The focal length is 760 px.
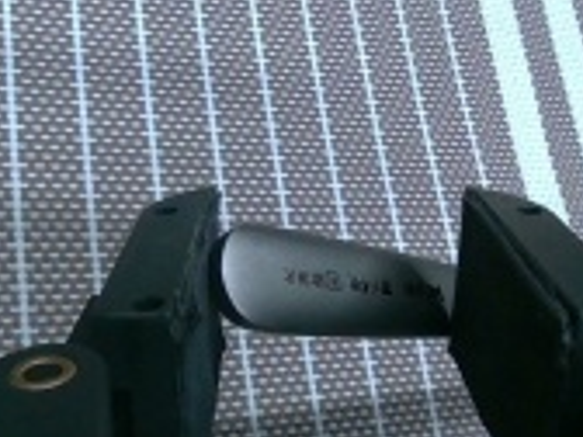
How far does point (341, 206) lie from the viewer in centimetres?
16.0

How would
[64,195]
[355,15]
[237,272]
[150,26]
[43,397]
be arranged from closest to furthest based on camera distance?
1. [43,397]
2. [237,272]
3. [64,195]
4. [150,26]
5. [355,15]

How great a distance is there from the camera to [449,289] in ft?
0.383

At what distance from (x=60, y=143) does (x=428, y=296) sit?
0.243ft

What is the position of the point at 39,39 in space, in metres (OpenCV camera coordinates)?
(-0.048, -0.034, 0.148)

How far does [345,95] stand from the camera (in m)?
0.171

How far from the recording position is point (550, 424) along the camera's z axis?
8.2 centimetres

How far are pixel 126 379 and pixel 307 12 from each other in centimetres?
11.8

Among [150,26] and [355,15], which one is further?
[355,15]

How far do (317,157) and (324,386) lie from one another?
0.161 feet

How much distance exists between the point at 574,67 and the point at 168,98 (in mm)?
113

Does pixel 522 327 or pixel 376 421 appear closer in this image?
pixel 522 327

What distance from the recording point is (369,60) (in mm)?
177

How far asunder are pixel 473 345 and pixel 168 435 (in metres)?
0.046

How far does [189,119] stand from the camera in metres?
0.154

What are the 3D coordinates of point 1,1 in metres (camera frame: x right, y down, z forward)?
(-0.055, -0.041, 0.148)

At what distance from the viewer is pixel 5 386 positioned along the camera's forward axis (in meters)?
0.071

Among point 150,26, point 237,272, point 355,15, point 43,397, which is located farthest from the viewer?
point 355,15

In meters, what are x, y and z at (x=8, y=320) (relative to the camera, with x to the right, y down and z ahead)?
(-0.048, 0.017, 0.126)

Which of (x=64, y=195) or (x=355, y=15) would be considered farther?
(x=355, y=15)

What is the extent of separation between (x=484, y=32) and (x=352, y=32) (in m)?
0.039

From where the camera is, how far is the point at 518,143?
0.185 metres

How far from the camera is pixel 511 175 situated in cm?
18.1
